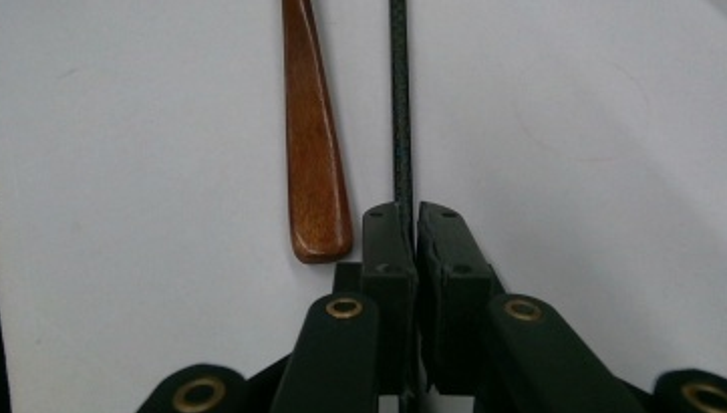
[INFO] straight-line distance the spot at pixel (x=695, y=123) to the chopstick near (x=399, y=85): 3.3 inches
[INFO] the chopstick near (x=399, y=85) distance from viewpoint: 5.2 inches
[INFO] camera depth of the spot at pixel (x=454, y=196): 4.6 inches
[INFO] the spot at pixel (x=679, y=148) range from camera: 4.7 inches
[INFO] measured depth of the spot at pixel (x=695, y=123): 4.8 inches
